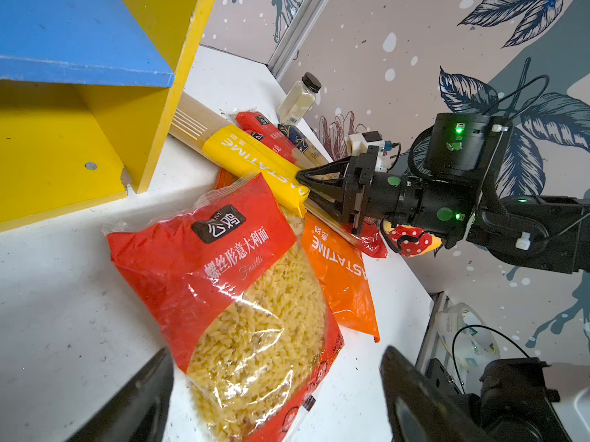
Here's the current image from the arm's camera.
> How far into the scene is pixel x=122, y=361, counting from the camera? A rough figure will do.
19cm
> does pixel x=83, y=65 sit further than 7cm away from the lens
yes
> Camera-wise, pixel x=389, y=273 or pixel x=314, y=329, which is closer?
pixel x=314, y=329
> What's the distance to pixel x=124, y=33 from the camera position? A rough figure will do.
16cm
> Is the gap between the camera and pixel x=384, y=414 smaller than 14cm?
no
